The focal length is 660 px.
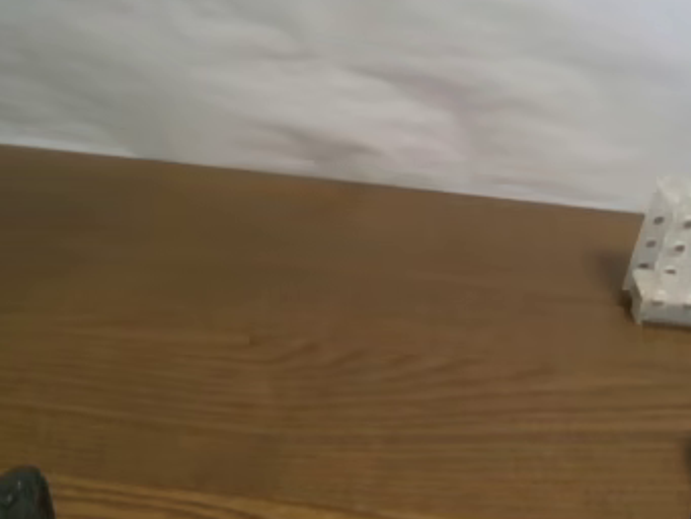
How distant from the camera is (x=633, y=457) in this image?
0.349m

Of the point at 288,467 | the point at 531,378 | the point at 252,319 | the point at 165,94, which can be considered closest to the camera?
the point at 288,467

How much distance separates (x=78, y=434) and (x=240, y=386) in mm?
88

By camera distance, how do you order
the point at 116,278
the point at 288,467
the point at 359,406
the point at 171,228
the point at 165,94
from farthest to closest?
1. the point at 165,94
2. the point at 171,228
3. the point at 116,278
4. the point at 359,406
5. the point at 288,467

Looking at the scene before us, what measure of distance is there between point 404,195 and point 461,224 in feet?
0.232

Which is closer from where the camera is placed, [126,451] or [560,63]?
[126,451]

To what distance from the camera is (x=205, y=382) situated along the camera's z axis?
0.380 metres

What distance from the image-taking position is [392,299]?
0.468m

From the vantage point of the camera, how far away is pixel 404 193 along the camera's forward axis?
0.626 metres

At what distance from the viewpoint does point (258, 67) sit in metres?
0.595

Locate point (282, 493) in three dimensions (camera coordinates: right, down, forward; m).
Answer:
(-0.030, 0.112, 0.314)

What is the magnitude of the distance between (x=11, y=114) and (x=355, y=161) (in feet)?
1.106

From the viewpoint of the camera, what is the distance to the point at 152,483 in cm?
31.5

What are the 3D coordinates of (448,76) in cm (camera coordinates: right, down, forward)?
(9.2, -16.3, 58.4)

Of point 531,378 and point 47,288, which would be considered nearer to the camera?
point 531,378

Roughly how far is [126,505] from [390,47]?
427 mm

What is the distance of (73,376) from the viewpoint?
378 mm

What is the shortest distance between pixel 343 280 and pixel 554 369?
163 millimetres

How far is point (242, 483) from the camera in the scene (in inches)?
12.55

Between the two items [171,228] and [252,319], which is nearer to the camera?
[252,319]

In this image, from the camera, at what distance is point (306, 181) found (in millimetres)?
640

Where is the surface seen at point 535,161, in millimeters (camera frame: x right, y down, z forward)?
(180, -92, 614)

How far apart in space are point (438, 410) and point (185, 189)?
1.111 ft
